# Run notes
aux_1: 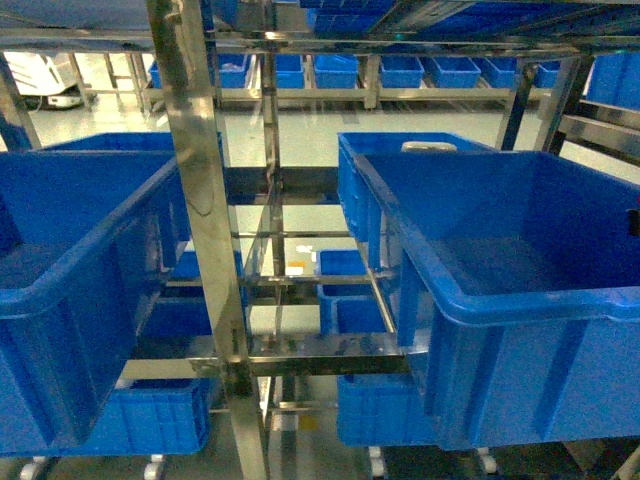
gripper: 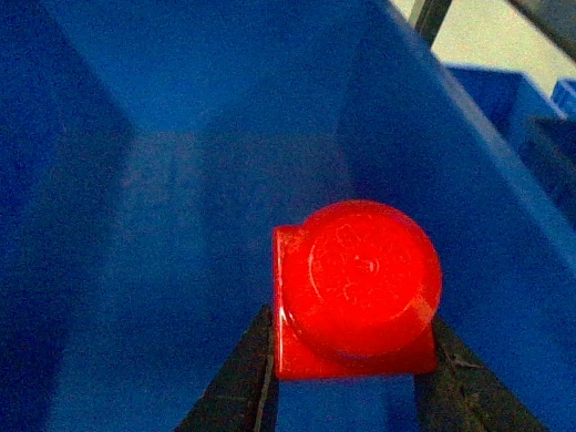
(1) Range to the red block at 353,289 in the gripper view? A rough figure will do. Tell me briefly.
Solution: Looks like 8 centimeters.
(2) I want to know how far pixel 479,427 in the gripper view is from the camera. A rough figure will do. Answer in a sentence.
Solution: That's 7 centimeters.
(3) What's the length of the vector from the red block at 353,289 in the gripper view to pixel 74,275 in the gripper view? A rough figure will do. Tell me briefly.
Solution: Best guess: 34 centimeters.
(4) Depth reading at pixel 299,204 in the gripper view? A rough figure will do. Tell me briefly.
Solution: Approximately 45 centimeters.
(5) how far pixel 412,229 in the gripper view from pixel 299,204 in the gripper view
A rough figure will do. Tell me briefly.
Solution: 37 centimeters or so.
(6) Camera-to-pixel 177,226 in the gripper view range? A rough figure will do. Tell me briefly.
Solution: 41 centimeters from the camera.
